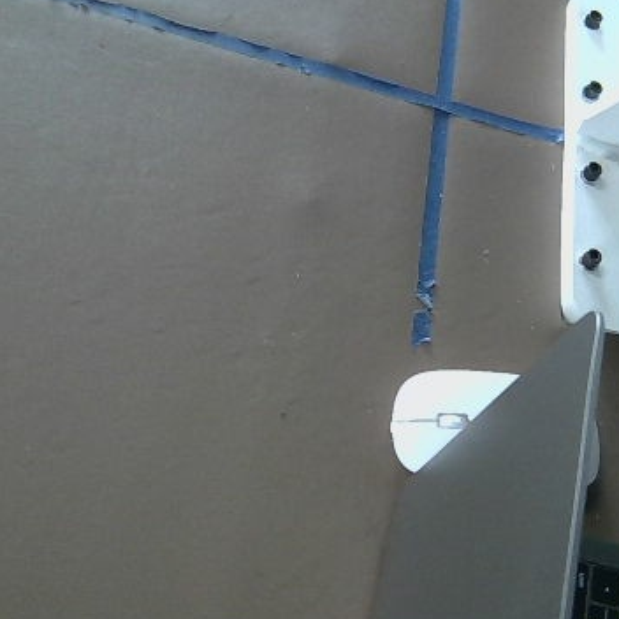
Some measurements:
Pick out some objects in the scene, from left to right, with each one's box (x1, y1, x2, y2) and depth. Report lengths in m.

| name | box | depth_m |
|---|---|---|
| white computer mouse | [390, 369, 600, 484] | 0.401 |
| blue tape | [411, 310, 433, 346] | 0.436 |
| blue tape | [417, 113, 450, 308] | 0.468 |

